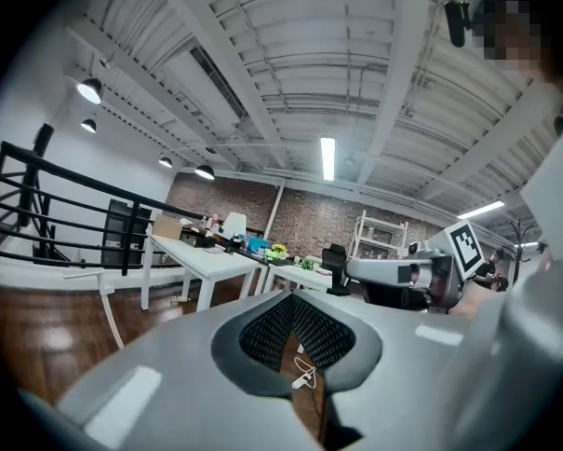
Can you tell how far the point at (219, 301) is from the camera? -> roughly 163 cm
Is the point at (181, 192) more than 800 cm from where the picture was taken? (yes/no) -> no
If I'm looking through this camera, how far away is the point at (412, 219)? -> roughly 282 cm
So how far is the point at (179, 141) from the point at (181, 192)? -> roughly 219 cm
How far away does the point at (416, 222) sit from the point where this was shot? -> roughly 277 cm
